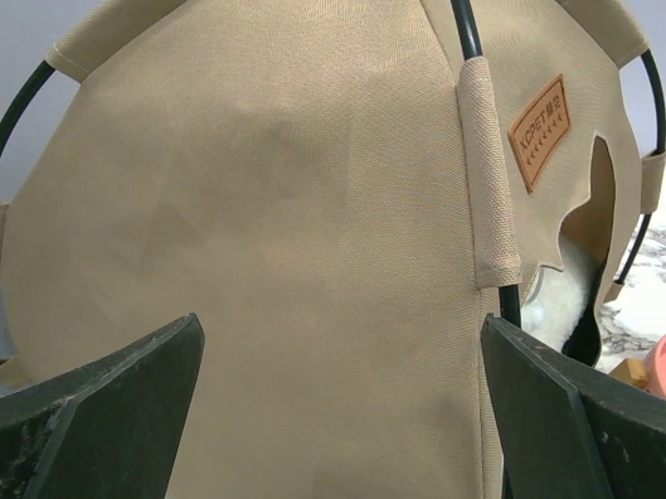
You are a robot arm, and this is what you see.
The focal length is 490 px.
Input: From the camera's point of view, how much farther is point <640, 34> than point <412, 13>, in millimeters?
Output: 81 mm.
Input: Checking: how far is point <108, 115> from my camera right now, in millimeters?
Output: 239 mm.
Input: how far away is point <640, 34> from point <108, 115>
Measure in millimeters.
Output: 284 mm.
